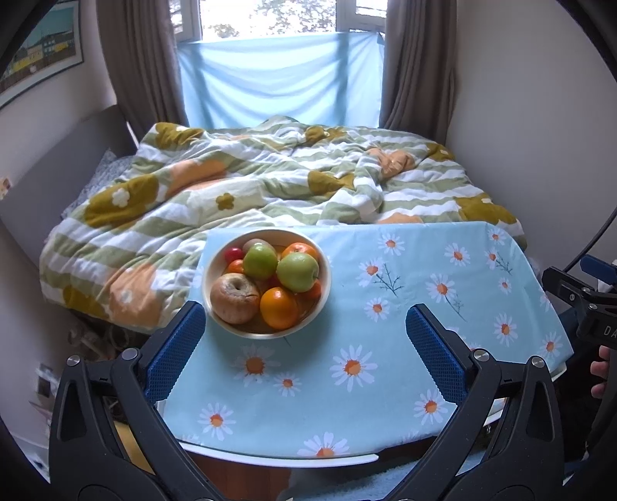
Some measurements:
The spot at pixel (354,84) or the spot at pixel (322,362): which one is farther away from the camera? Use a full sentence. In terms of distance to the camera, between the spot at pixel (354,84) and the spot at pixel (322,362) the larger belongs to the spot at pixel (354,84).
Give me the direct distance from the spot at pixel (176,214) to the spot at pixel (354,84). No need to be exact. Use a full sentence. A string stretched from the spot at pixel (176,214) to the spot at pixel (354,84) would measure 1.32m.
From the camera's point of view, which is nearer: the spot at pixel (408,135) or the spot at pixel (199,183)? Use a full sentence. Comparing the spot at pixel (408,135) and the spot at pixel (199,183), the smaller distance from the camera belongs to the spot at pixel (199,183).
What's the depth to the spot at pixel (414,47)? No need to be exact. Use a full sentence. The z-distance from the camera to the spot at pixel (414,47) is 0.92m.
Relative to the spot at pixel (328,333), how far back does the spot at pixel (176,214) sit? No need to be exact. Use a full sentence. Relative to the spot at pixel (328,333), the spot at pixel (176,214) is further back by 0.41m.
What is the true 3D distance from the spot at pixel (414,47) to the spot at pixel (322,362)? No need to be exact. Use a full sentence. A straight line from the spot at pixel (414,47) to the spot at pixel (322,362) would be 1.51m long.
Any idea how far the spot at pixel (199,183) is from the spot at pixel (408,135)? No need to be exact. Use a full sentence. A straight line from the spot at pixel (199,183) to the spot at pixel (408,135) would be 1.13m long.
